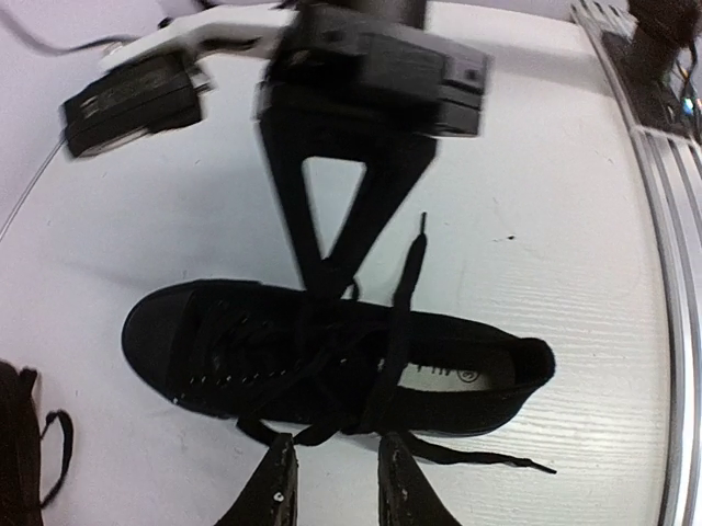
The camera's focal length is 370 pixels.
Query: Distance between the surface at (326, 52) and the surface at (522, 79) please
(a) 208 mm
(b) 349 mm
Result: (b)
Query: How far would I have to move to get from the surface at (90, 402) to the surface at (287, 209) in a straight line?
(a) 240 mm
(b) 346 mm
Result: (a)
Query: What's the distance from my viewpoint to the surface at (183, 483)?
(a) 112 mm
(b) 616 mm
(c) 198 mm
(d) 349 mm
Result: (c)
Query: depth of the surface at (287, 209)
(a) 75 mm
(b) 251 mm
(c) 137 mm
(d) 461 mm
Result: (c)
